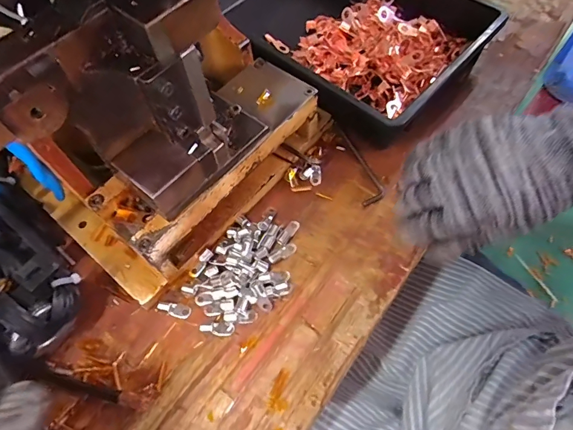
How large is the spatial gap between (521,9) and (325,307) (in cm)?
52.3

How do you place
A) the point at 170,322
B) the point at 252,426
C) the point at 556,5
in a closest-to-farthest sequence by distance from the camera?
1. the point at 252,426
2. the point at 170,322
3. the point at 556,5

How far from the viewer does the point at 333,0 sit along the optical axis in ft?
2.144

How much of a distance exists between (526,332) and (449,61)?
338mm

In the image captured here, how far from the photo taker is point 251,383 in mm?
359

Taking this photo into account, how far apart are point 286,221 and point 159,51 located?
24.1 centimetres

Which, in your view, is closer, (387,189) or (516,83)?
(387,189)

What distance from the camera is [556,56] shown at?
0.522 meters

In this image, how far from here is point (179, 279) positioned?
407mm

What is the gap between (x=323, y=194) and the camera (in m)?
0.449

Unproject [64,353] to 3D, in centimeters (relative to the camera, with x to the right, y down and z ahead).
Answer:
(-21.3, 13.3, 38.1)

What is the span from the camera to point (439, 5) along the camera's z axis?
558 mm

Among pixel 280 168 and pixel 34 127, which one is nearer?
pixel 34 127

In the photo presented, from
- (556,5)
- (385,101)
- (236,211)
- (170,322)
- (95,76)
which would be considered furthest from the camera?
(556,5)

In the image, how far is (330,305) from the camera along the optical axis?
39.0 centimetres

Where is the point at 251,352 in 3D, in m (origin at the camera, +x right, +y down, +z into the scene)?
(-0.033, 0.129, 0.372)

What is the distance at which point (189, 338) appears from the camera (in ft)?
1.254

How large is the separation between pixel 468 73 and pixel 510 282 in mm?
294

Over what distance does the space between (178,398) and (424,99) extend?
0.386 meters

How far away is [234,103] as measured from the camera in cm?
39.9

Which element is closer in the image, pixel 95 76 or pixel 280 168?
pixel 95 76

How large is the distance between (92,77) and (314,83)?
26.1 cm

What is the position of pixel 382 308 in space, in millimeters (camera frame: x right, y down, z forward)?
(93, 90, 384)
